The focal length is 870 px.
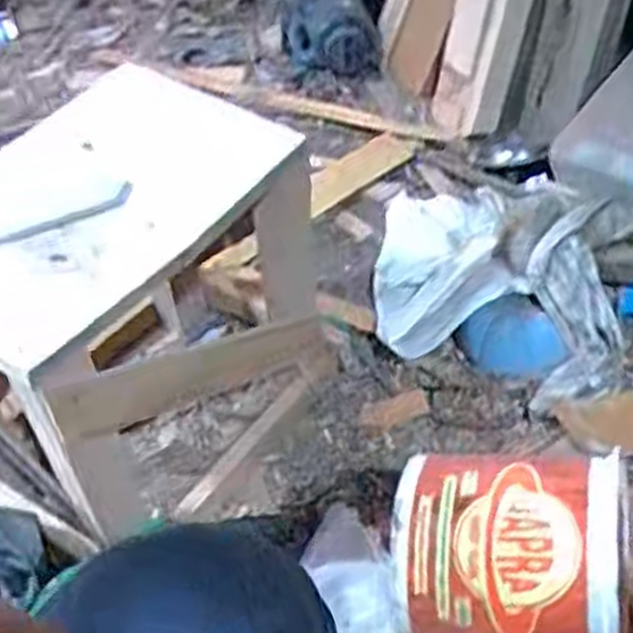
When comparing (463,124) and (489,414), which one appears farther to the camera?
(463,124)

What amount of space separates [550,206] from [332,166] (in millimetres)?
471

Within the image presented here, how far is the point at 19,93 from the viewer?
66.35 inches

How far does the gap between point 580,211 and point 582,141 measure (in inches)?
5.88

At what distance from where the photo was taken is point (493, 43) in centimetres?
145.9

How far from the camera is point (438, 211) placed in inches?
52.18

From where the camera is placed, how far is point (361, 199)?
1368mm

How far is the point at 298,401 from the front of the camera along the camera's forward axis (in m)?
1.04

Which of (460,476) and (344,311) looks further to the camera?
(344,311)

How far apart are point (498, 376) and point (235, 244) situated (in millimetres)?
372

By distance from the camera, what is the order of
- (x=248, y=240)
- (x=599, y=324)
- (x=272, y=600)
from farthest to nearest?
(x=248, y=240) → (x=599, y=324) → (x=272, y=600)

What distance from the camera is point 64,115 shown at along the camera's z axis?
84.5 centimetres

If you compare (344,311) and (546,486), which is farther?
(344,311)

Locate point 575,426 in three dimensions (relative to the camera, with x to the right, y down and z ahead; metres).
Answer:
(0.298, 0.127, 0.975)

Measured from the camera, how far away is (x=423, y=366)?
1085mm

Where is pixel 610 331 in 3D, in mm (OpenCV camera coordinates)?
(354, 18, 1020)

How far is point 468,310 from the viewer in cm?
105.1

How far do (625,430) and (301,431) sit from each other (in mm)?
378

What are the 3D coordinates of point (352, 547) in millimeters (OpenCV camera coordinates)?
(35, 216, 810)

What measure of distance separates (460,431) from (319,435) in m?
0.17

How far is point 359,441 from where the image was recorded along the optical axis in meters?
1.04

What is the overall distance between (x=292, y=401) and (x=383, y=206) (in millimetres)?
448

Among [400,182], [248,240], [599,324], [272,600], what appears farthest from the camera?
[400,182]
